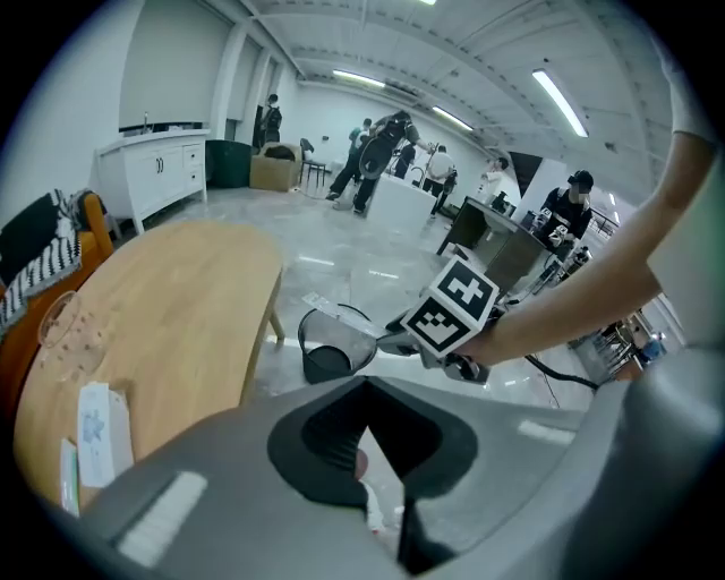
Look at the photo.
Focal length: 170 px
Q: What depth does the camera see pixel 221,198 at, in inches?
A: 60.4in
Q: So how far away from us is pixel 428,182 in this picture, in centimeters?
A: 335.0cm
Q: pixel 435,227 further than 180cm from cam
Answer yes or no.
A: Yes
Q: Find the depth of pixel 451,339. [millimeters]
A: 161mm
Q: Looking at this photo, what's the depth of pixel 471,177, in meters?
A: 4.350m
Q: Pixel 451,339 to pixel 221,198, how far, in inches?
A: 99.8in
